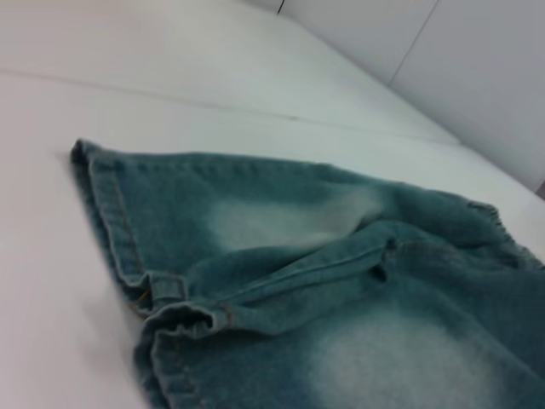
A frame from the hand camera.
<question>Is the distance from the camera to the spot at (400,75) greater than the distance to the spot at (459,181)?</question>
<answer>yes</answer>
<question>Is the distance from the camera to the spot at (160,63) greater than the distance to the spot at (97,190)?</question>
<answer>yes</answer>
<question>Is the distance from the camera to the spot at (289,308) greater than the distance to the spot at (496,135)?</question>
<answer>no</answer>
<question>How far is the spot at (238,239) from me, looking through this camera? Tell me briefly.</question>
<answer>Around 39.3 cm.</answer>
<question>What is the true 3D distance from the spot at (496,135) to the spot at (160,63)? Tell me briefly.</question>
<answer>That's roughly 70.4 cm.</answer>
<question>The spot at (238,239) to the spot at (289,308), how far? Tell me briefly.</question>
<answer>Roughly 8.2 cm in a straight line.</answer>
